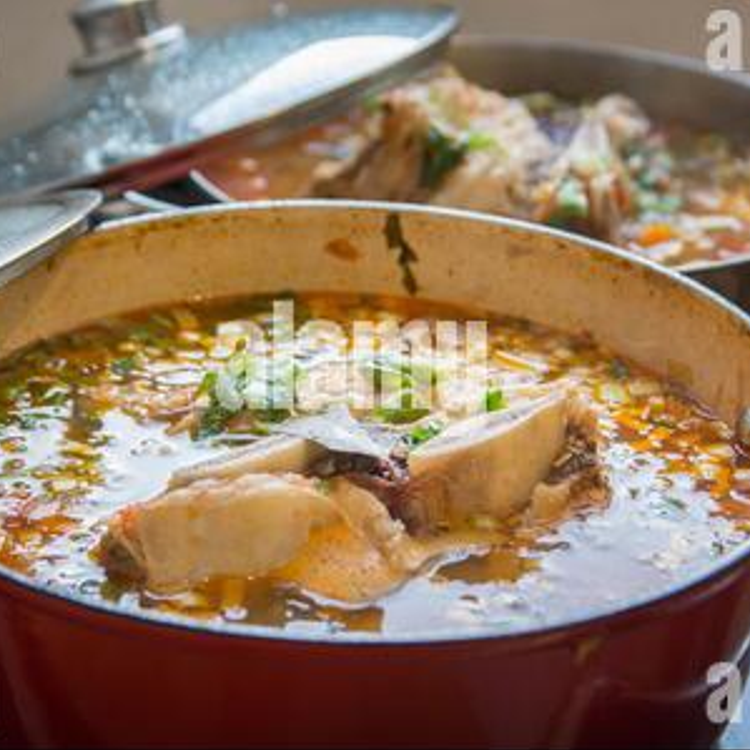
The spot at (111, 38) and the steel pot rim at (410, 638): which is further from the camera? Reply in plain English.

Farther: the spot at (111, 38)

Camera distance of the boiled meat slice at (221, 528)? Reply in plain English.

Its depth is about 730 millimeters.

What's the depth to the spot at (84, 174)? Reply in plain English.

That's 932 millimeters.

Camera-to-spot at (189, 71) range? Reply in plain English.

Close to 1035 millimeters.

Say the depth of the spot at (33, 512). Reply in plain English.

Somewhere near 785 millimeters.

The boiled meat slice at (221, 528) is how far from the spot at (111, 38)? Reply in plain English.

Around 407 millimeters.

